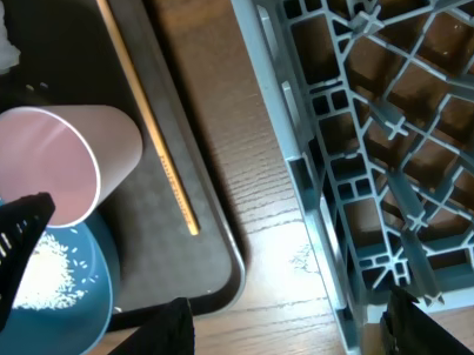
To keep the pale pink cup in the shot while discarding one half, right or left, which half goes?
Options: left | right

right

Which direction in the picture, right or left, would the pale pink cup travel if it were pushed directly away from the gripper?
Options: left | right

left

In normalised coordinates running from -1 at the right edge to +1 at the left edge, is the black tray at (x=68, y=68)'s horizontal coordinate negative or positive?
Options: positive | negative

positive

In photo terms, if a rope tied to the black tray at (x=68, y=68) is pulled leftwards, does the black tray at (x=68, y=68) move away from the centre or toward the centre?
Options: toward the centre | away from the centre

away from the centre

